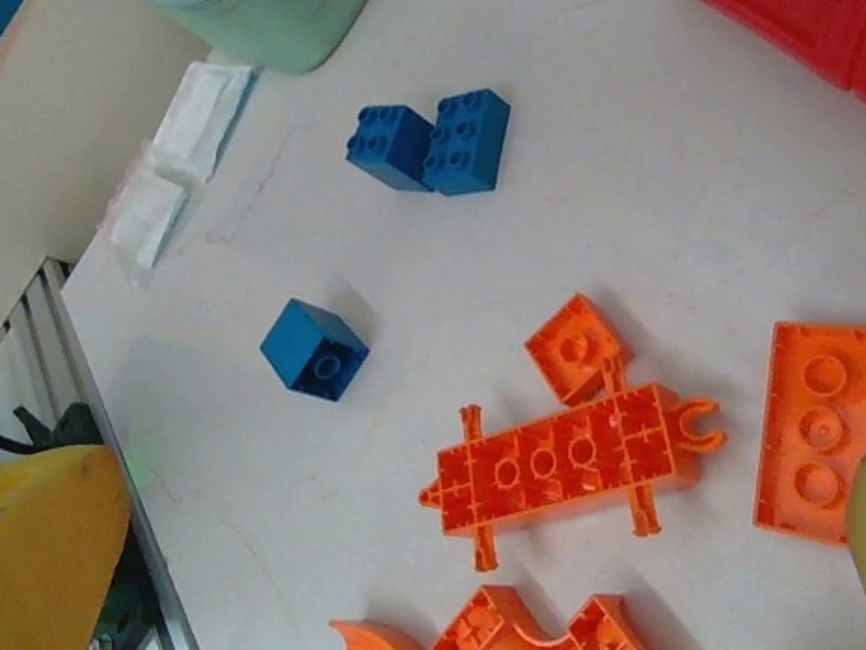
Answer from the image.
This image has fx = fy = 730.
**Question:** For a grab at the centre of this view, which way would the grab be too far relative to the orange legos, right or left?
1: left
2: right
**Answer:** 1

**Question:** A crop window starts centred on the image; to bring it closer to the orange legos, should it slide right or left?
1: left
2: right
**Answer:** 2

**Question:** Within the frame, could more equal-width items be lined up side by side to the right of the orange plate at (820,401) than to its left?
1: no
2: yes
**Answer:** 1

